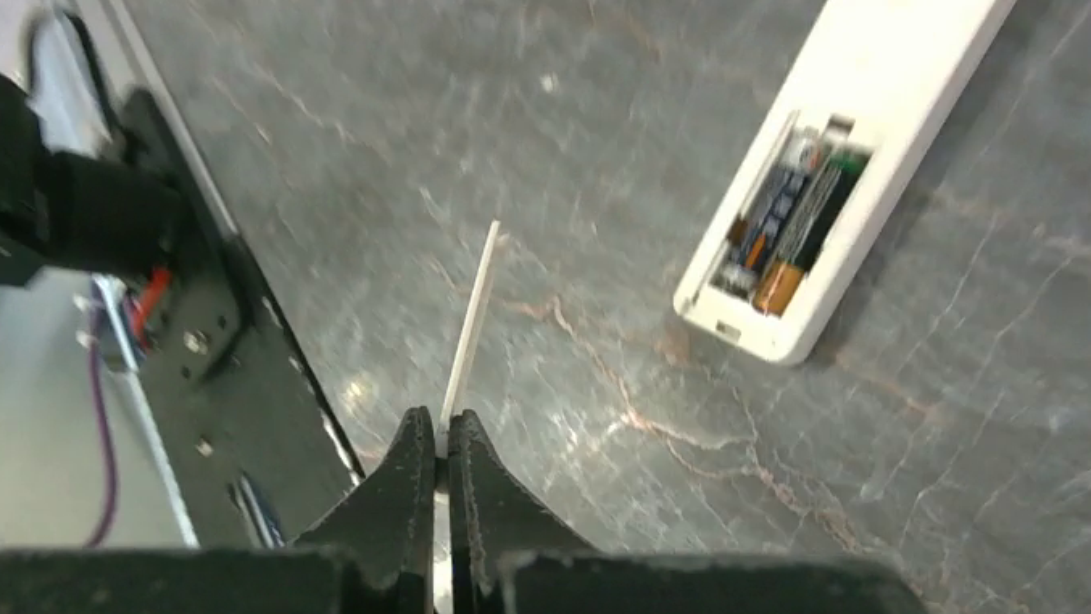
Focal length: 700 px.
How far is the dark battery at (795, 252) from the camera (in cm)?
16.6
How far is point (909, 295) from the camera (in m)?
0.177
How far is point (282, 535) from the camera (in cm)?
32.2
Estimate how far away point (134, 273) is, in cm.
37.5
